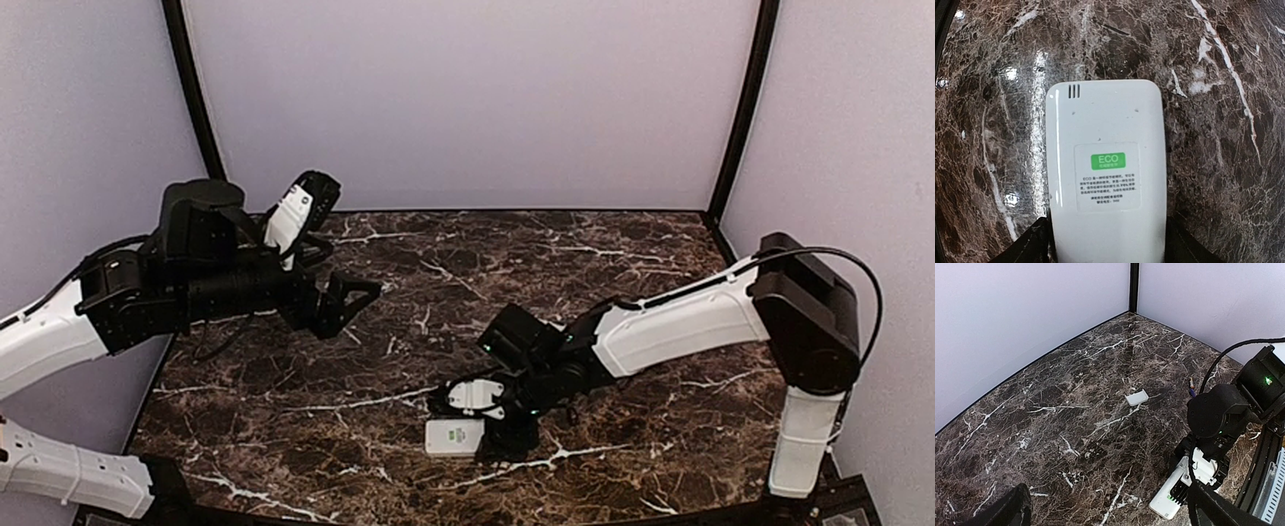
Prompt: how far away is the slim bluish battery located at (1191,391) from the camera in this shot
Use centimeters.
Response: 48.9 cm

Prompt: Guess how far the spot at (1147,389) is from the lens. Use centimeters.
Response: 51.1 cm

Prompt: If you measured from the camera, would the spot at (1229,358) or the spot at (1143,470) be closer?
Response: the spot at (1143,470)

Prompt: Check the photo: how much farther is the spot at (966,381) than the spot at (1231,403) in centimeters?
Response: 29.2 cm

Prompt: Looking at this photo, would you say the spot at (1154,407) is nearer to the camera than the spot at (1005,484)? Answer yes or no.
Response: no

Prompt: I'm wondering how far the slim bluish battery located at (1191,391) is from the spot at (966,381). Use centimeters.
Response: 67.5 cm

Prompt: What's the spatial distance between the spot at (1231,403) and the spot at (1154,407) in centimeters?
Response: 29.2 cm

